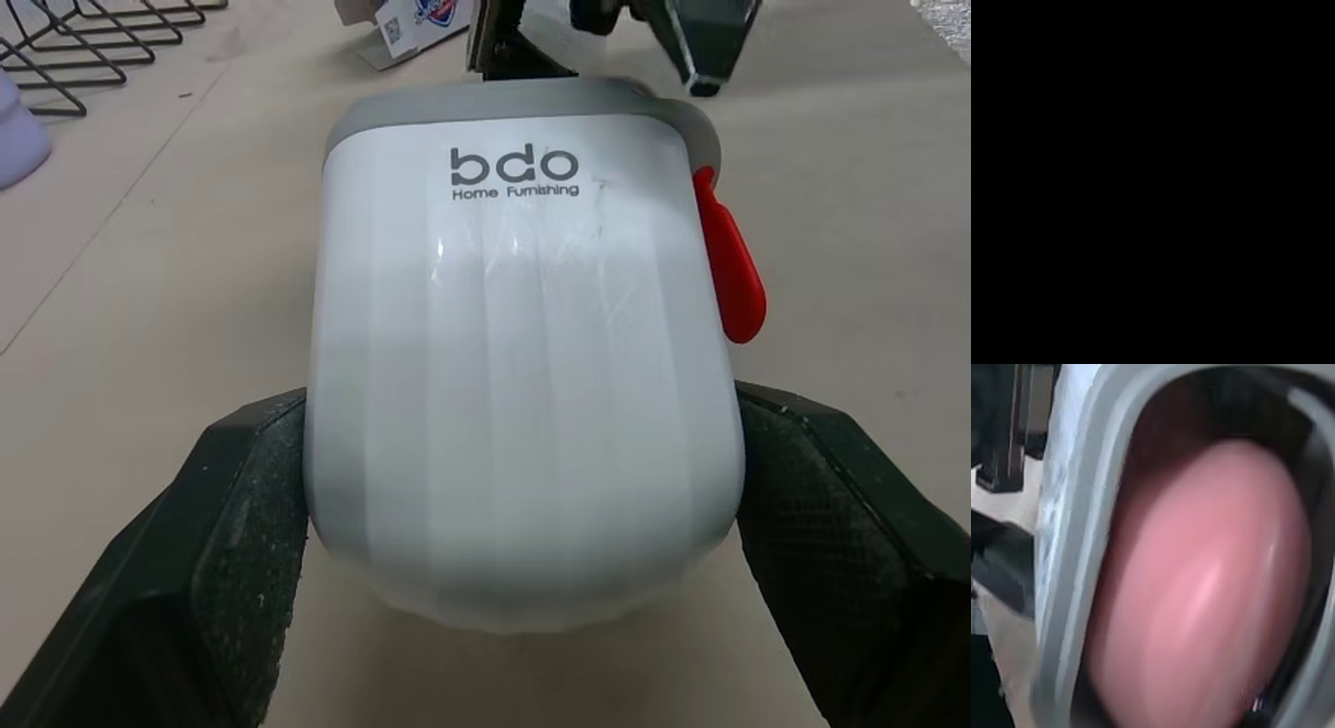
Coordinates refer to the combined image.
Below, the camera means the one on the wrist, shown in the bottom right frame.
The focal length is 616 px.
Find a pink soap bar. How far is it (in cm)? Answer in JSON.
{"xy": [1197, 601], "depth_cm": 7.0}
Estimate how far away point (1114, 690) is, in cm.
8.2
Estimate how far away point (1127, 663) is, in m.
0.078
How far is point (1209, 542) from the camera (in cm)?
7.0
